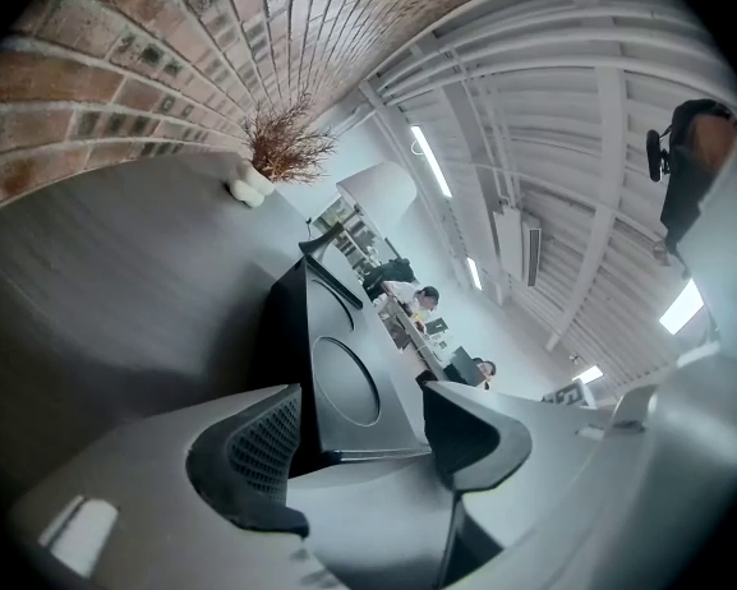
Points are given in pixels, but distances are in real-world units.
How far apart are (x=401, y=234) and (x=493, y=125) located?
2738 millimetres

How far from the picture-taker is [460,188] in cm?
281.3

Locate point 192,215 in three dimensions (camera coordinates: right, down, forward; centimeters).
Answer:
(-25.1, -11.2, 20.1)

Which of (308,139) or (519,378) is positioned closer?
(308,139)

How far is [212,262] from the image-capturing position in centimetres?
19.7

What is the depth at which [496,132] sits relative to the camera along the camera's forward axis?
1.429 metres

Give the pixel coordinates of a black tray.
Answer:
(348, 383)

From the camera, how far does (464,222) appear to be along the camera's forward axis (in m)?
3.489

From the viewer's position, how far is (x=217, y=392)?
0.119m

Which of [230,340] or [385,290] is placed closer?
[230,340]

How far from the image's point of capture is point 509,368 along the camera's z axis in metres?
3.522

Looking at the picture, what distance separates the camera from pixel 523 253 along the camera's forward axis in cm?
249.3

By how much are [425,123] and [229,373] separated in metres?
3.625

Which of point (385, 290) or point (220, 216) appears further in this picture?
point (385, 290)

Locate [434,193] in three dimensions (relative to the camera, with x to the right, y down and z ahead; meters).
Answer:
(1.305, -1.952, 3.368)

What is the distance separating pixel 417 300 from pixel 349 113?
3.337m

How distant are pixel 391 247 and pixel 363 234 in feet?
2.275

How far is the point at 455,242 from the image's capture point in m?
4.174
